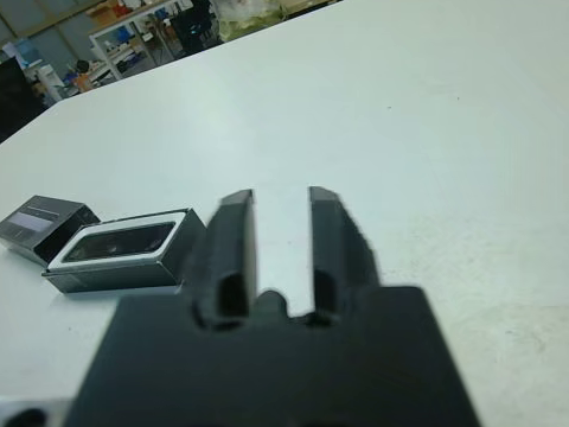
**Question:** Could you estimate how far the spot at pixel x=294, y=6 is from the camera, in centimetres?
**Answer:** 187.2 cm, roughly.

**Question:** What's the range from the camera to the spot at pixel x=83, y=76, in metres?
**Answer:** That's 3.017 m.

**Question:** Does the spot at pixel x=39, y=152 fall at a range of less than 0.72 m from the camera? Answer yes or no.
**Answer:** yes

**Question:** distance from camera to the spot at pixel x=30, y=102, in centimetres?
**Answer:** Estimated at 166.6 cm.

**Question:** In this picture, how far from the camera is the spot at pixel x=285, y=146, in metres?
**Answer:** Roughly 0.286 m.

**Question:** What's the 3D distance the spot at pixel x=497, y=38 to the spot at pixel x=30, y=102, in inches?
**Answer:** Close to 78.8 in.

